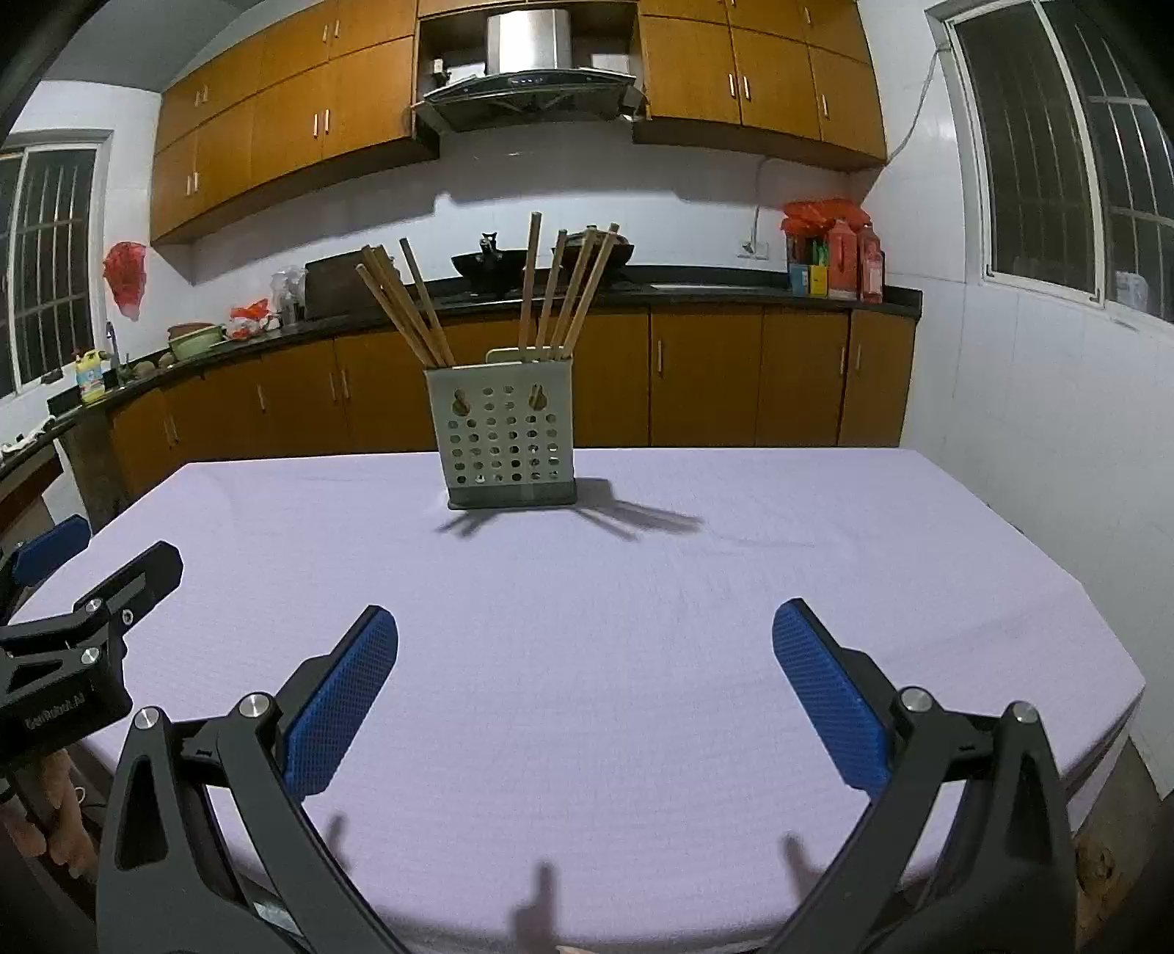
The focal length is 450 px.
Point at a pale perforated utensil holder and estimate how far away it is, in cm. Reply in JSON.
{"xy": [503, 412], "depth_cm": 40.5}
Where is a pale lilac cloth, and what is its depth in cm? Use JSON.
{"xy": [588, 753], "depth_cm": 20.4}
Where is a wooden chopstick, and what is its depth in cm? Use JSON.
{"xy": [442, 339], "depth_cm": 36.9}
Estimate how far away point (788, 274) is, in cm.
191.3
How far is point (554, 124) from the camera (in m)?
1.615
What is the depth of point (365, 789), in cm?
17.2
